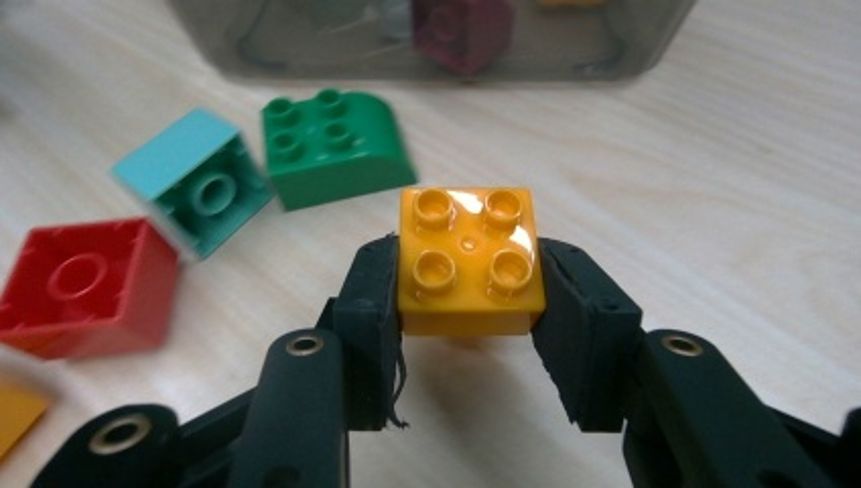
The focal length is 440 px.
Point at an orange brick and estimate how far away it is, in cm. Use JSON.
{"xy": [468, 261], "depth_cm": 8.8}
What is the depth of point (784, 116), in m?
0.175
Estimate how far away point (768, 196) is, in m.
0.153
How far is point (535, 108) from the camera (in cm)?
17.9
